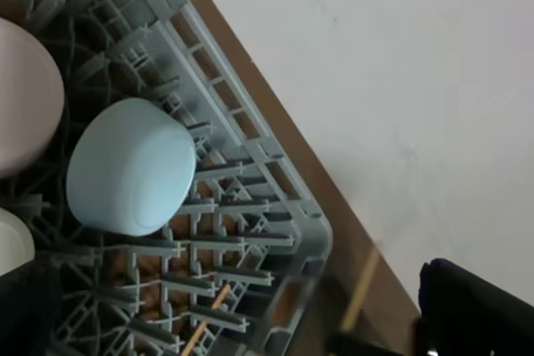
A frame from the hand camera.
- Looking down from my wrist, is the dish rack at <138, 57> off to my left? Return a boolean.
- true
